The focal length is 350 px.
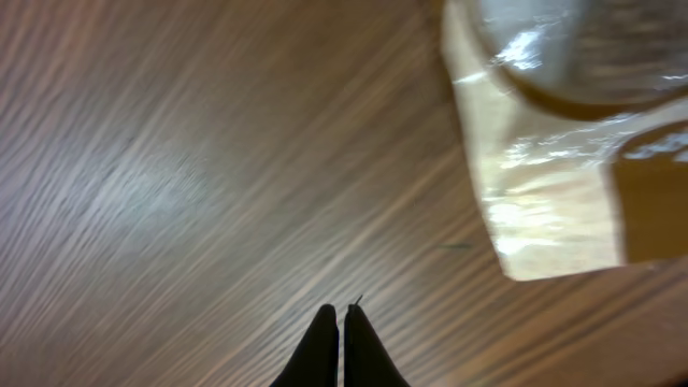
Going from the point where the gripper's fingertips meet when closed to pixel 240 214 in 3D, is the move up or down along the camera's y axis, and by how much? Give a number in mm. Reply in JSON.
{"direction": "up", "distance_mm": 26}

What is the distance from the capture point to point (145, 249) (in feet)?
0.50

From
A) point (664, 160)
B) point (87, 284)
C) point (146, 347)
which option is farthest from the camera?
point (146, 347)

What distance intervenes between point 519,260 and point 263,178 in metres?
0.12

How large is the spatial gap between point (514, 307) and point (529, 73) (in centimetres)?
11.5

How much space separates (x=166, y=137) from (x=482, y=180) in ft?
0.40

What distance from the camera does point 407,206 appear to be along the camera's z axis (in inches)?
5.68

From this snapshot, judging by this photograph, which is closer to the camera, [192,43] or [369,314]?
[192,43]

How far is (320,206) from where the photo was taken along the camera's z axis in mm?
144

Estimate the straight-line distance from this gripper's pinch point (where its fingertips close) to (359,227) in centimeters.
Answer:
5.8

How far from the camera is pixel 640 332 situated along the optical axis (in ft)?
0.61

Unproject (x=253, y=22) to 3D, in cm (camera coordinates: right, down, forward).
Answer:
(-2.8, -5.4, 11.1)

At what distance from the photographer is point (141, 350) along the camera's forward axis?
18.4 centimetres

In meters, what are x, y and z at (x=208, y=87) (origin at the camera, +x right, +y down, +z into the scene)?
(-0.046, -0.036, 0.120)

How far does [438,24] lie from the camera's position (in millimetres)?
112

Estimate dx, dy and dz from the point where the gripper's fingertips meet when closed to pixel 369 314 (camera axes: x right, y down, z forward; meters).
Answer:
(0.015, 0.026, 0.079)

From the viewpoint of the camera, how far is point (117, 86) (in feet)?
0.39

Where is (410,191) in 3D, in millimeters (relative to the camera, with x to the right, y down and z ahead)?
(28, 0, 141)

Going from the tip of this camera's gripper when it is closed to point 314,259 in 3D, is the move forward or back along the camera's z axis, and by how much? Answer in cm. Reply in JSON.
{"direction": "forward", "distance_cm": 6.2}

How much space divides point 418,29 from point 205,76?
73 millimetres

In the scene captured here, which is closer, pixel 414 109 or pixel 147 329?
pixel 414 109

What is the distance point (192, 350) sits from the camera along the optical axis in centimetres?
18.5

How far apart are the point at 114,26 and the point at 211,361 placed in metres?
0.17

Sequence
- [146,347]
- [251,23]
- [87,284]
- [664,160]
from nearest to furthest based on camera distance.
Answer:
[251,23] < [664,160] < [87,284] < [146,347]

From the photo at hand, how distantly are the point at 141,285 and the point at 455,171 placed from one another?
150mm

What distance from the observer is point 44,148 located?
12.9 centimetres
